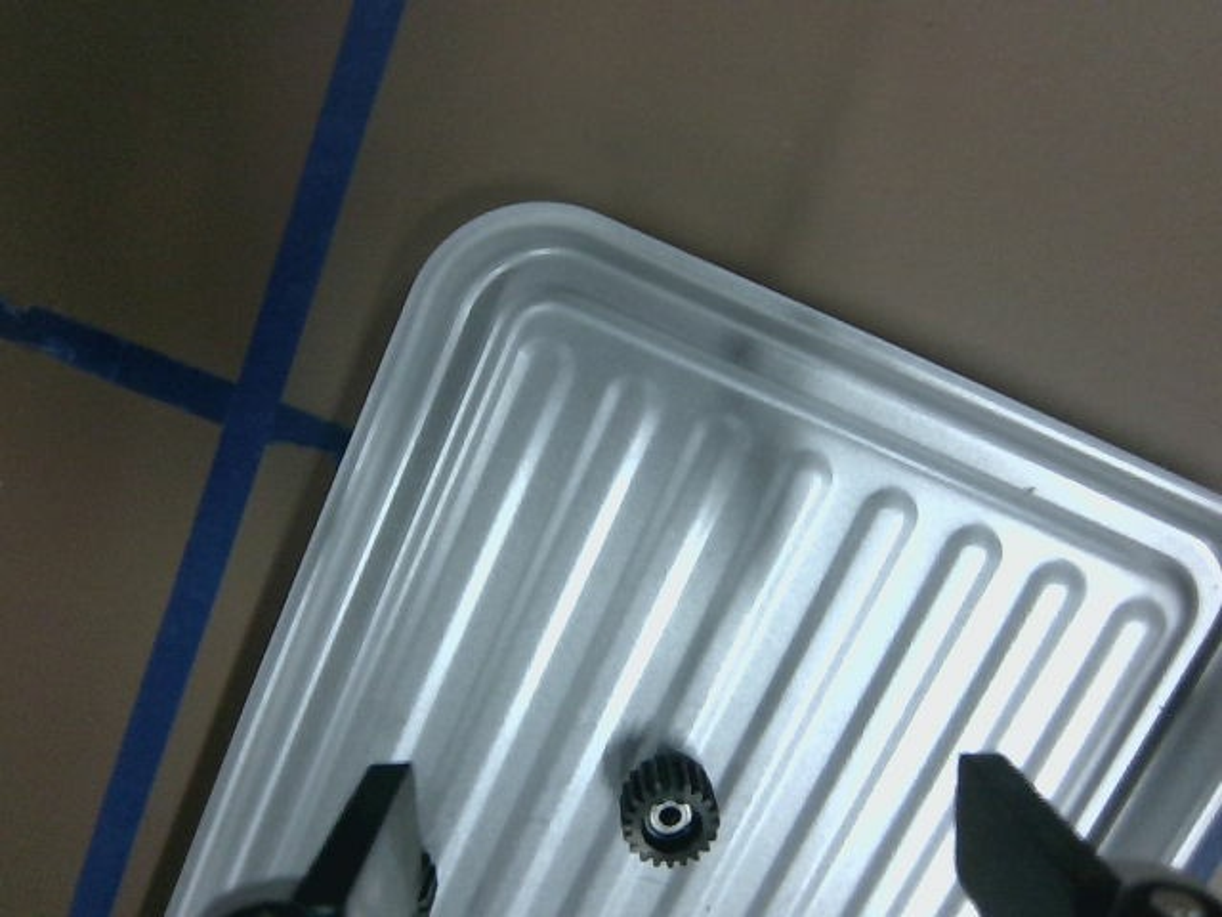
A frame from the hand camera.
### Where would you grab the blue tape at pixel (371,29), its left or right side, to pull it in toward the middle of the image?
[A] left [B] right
B

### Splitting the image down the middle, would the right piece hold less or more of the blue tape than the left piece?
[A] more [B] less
B

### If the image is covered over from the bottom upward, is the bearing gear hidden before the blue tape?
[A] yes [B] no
A

